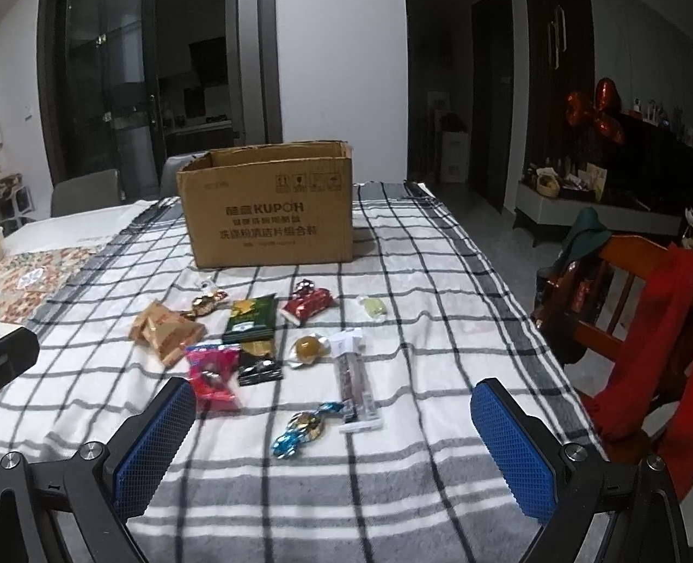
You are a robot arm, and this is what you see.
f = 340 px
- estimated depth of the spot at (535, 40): 170 centimetres
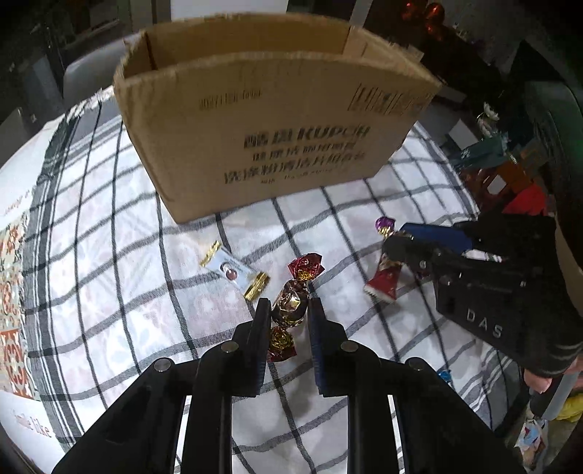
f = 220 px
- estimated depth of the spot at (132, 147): 22 centimetres
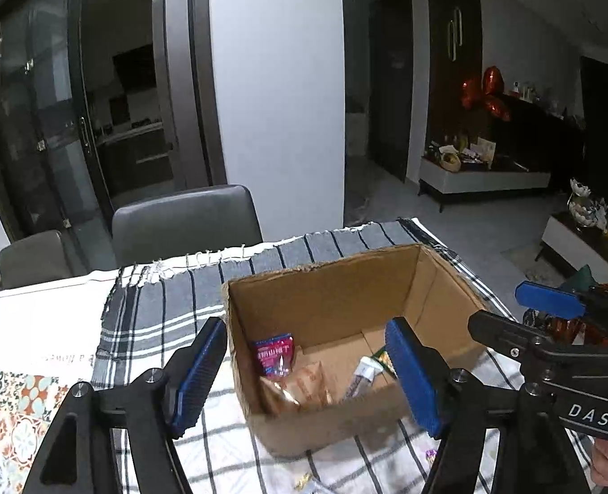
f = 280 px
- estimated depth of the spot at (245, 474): 22 centimetres
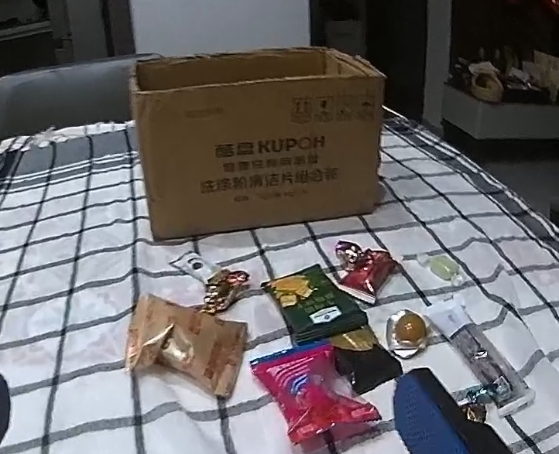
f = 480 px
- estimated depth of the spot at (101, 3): 141 centimetres
